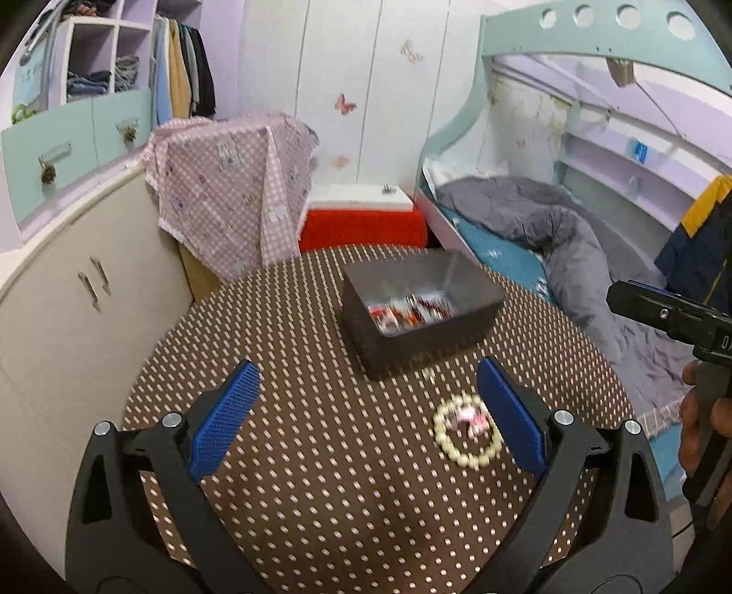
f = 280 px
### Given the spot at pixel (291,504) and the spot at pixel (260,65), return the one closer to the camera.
The spot at pixel (291,504).

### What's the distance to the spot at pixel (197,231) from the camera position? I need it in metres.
About 0.906 m.

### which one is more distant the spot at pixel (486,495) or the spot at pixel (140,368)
The spot at pixel (140,368).

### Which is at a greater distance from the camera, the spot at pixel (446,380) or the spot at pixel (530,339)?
The spot at pixel (530,339).

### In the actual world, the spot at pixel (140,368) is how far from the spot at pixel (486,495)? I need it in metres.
About 0.986 m.

